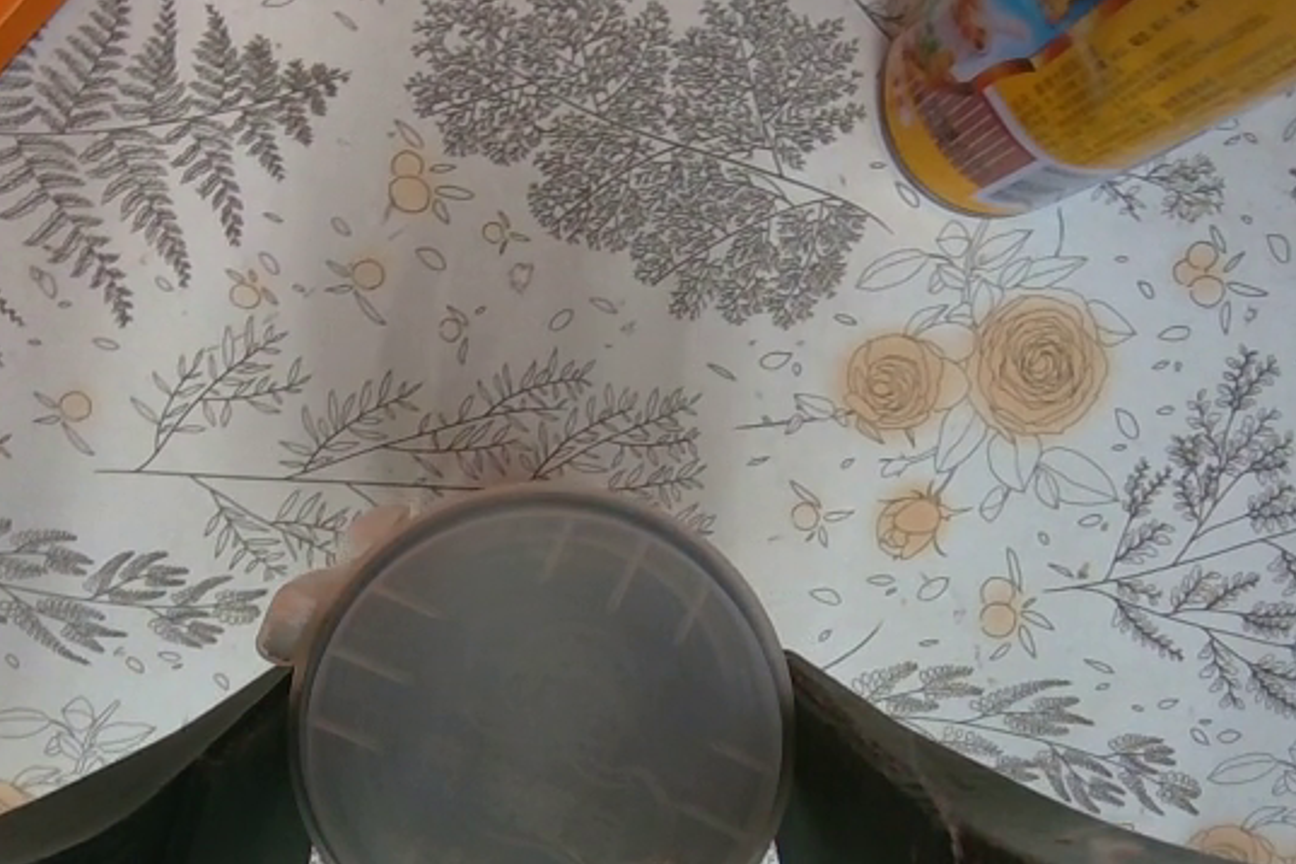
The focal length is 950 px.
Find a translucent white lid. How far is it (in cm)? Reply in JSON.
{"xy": [539, 698], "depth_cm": 11.9}
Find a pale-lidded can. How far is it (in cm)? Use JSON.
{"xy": [1038, 80], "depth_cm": 19.3}
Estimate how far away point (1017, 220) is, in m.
0.257
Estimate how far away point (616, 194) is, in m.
0.253
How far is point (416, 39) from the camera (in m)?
0.248
